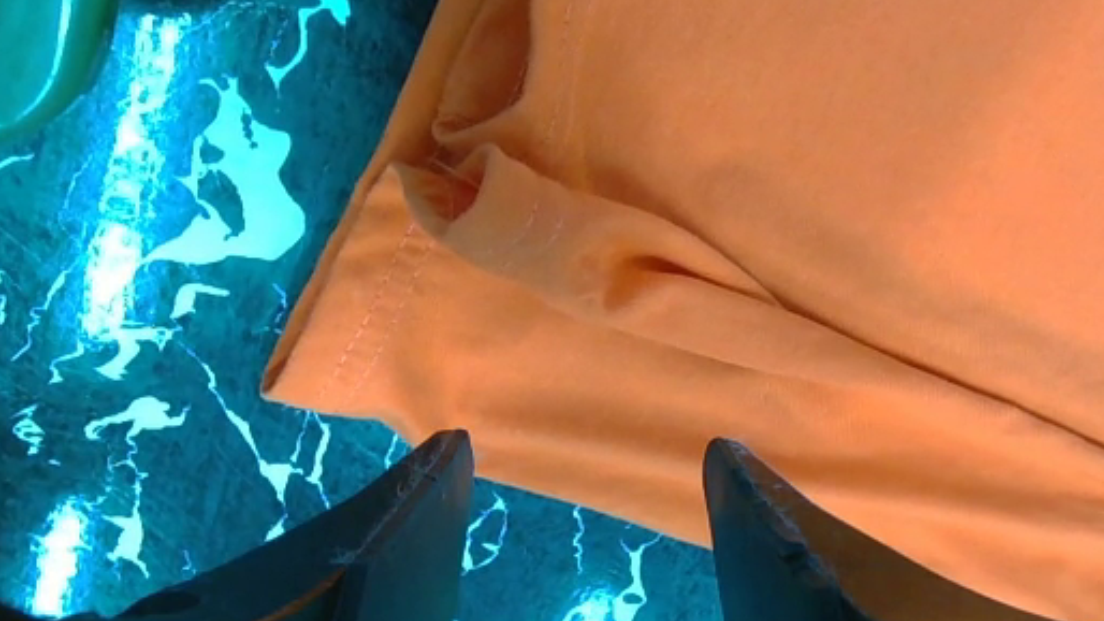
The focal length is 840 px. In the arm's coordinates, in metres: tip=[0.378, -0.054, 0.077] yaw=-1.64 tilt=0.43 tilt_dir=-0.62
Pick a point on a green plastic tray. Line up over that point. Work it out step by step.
Green plastic tray: pixel (9, 11)
Spot straight below the gripper: (531, 310)
Offset right in the image ≈ -0.072 m
Offset up in the image ≈ 0.075 m
Image right, in the arm's axes = (cos(yaw), sin(yaw)) = (cos(-1.64), sin(-1.64)) = (-0.069, -0.998)
Image up, in the arm's axes = (-sin(yaw), cos(yaw)) = (0.998, -0.069)
Move = offset right × image right + offset up × image up = -0.072 × (-0.069, -0.998) + 0.075 × (0.998, -0.069) = (0.080, 0.067) m
Goal = tip + move = (0.378, -0.054) + (0.080, 0.067) = (0.458, 0.013) m
Length of the move = √(0.080² + 0.067²) = 0.104 m
Lined up before the move (within 0.02 m)? 0.104 ≥ 0.02, so no
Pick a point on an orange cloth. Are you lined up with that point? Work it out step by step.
Orange cloth: pixel (849, 151)
Spot straight below the gripper: (531, 310)
Offset right in the image ≈ 0.078 m
Offset up in the image ≈ 0.034 m
Image right, in the arm's axes = (cos(yaw), sin(yaw)) = (cos(-1.64), sin(-1.64)) = (-0.069, -0.998)
Image up, in the arm's axes = (-sin(yaw), cos(yaw)) = (0.998, -0.069)
Move = offset right × image right + offset up × image up = 0.078 × (-0.069, -0.998) + 0.034 × (0.998, -0.069) = (0.029, -0.080) m
Goal = tip + move = (0.378, -0.054) + (0.029, -0.080) = (0.407, -0.134) m
Length of the move = √(0.029² + (-0.080)²) = 0.085 m
Lined up (within 0.02 m)? 0.085 ≥ 0.02, so no
